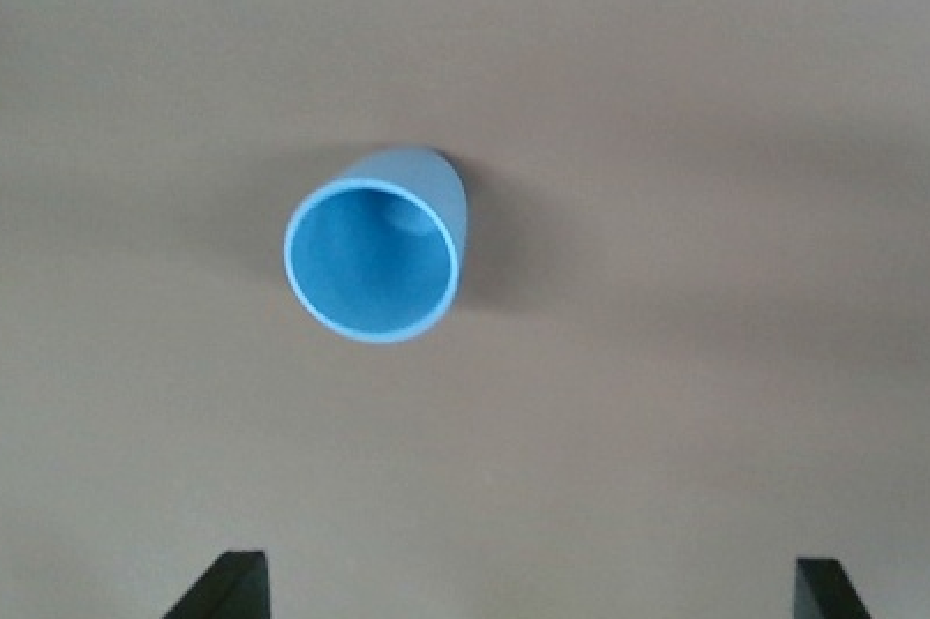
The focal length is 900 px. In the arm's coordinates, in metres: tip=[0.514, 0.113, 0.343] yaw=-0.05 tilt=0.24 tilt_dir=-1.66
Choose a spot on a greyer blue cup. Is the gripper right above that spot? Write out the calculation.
Greyer blue cup: at (375, 239)
Spot straight below the gripper: (577, 143)
Error right in the image: about -0.111 m
Error up in the image: about -0.047 m
Image right, in the arm's axes = (cos(yaw), sin(yaw)) = (cos(-0.05), sin(-0.05)) = (0.999, -0.050)
Image up, in the arm's axes = (-sin(yaw), cos(yaw)) = (0.050, 0.999)
Move = error right * image right + error up * image up = -0.111 * (0.999, -0.050) + (-0.047) * (0.050, 0.999) = (-0.113, -0.041) m
Goal = tip + move = (0.514, 0.113) + (-0.113, -0.041) = (0.401, 0.072) m
Distance to move = sqrt((-0.113)^2 + (-0.041)^2) = 0.120 m
Lined up (within 0.02 m)? 0.120 >= 0.02, so no
